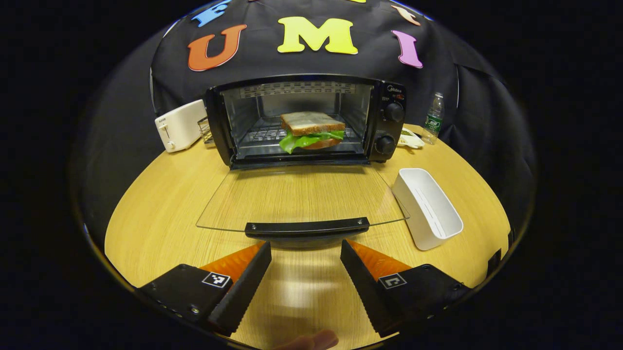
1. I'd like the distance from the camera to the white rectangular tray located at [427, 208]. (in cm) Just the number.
20.3
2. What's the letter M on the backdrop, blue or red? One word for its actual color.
Yellow
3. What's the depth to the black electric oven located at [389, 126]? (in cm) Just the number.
22.6
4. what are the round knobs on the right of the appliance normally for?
Setting things like heat and time
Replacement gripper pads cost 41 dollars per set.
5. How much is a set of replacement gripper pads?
A set costs 41 dollars.
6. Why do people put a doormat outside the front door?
It lets people wipe dirt off their shoes before going inside.
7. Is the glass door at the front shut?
No, it's open.
